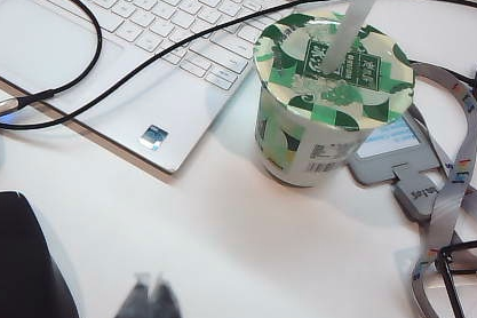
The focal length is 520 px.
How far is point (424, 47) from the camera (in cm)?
45.3
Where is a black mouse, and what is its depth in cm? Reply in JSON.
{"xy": [0, 304], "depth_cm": 25.2}
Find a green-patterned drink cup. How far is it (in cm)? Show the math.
Pixel: (318, 116)
Opposite edges: (260, 99), (411, 97)
Size in pixels = √((411 − 260)² + (99 − 97)²) = 151 px
Real size ≈ 8.3 cm
Distance from the camera = focal length × real size / size in pixels = 520 × 8.3 / 151 = 28.6 cm
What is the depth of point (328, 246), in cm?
32.8
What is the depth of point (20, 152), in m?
0.35
